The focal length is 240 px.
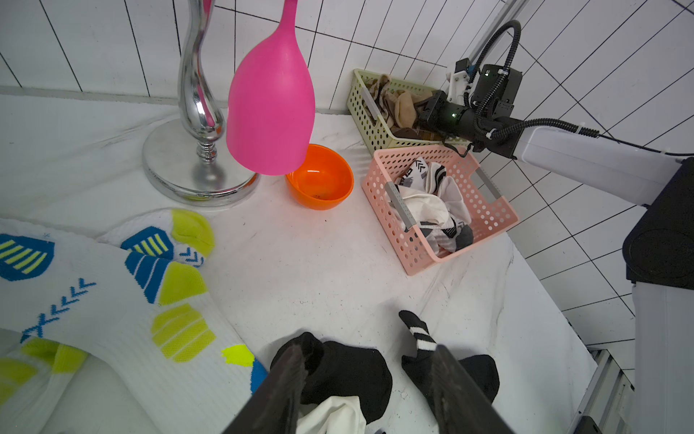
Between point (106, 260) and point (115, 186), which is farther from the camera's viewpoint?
point (115, 186)

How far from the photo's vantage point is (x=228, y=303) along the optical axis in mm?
290

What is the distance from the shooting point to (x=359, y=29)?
19.05 inches

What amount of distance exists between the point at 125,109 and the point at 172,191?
0.156 m

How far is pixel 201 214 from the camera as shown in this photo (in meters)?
0.324

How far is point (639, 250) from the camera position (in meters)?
0.280

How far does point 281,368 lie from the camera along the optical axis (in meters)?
0.076

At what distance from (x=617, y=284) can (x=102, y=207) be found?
0.897 m

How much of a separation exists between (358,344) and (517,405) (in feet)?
0.936

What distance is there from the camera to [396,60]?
581 millimetres

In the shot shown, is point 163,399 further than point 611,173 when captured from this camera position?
No

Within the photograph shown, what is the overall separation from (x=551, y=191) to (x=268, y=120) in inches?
26.11

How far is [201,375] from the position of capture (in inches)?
9.79

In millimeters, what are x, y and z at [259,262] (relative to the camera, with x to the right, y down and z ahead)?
(-134, 56, 328)

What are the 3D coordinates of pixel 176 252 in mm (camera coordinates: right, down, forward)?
(-218, 39, 291)

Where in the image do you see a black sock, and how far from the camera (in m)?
[350,375], 0.295 m

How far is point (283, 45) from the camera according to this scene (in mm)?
186

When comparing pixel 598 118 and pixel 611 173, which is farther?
pixel 598 118
